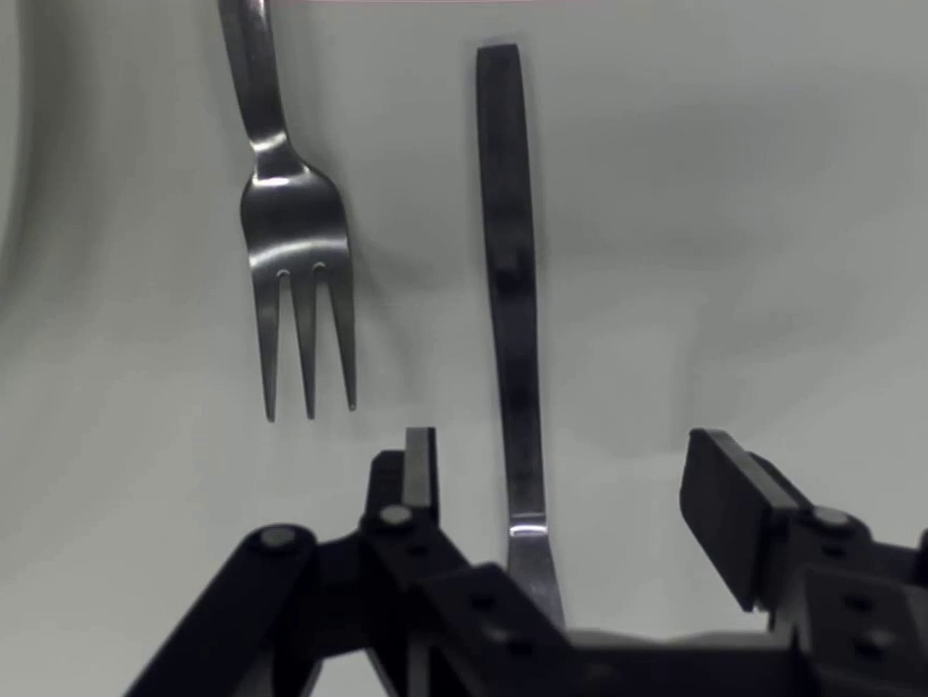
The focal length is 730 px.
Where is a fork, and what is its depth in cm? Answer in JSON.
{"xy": [294, 217], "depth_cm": 17.3}
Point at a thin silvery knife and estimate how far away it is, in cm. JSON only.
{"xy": [514, 309], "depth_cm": 17.5}
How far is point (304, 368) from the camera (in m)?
0.176
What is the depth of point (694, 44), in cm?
16.4
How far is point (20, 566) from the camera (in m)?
0.196
